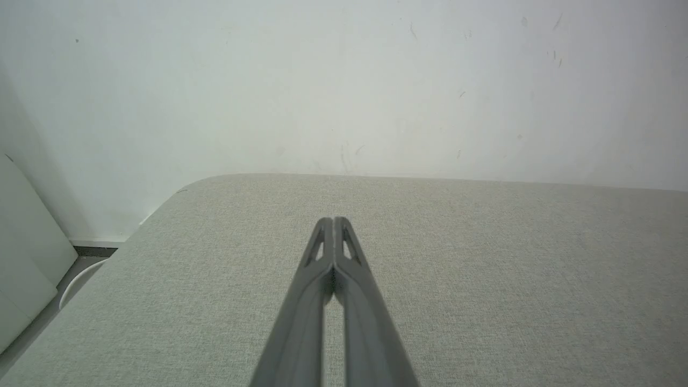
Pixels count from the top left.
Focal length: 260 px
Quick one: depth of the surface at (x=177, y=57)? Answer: Somewhere near 0.510 meters.
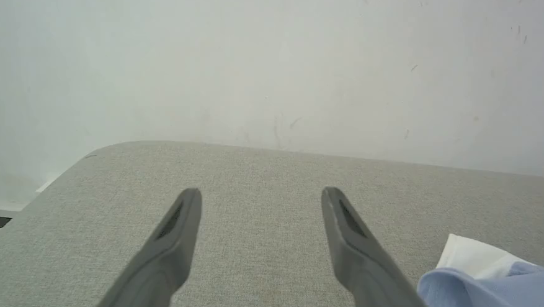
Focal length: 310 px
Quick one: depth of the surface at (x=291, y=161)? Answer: Somewhere near 0.436 meters.
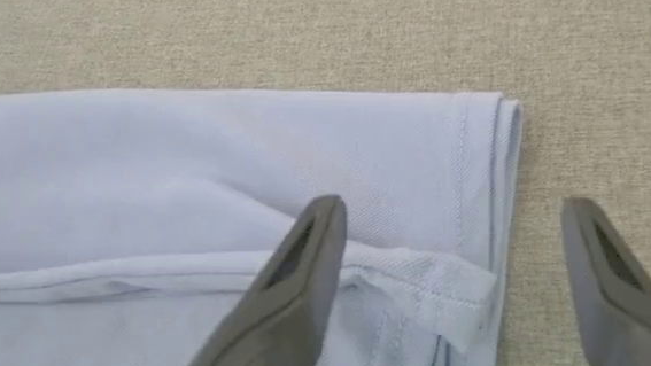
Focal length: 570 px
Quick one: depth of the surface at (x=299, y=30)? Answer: Somewhere near 0.256 meters.
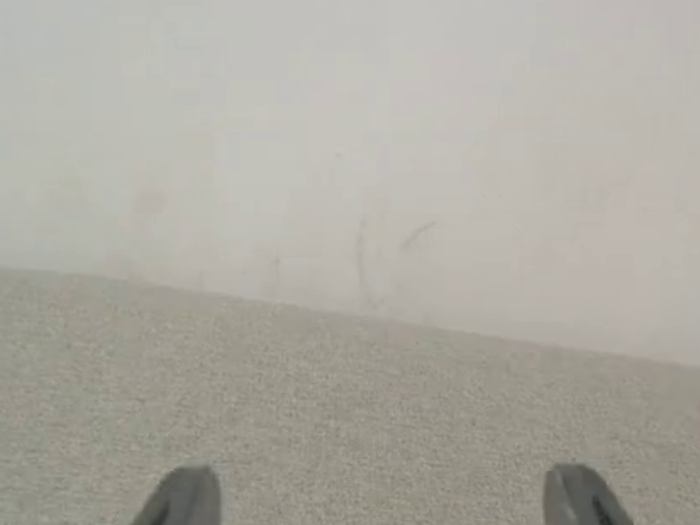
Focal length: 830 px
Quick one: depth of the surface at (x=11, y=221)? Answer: Somewhere near 0.610 meters.
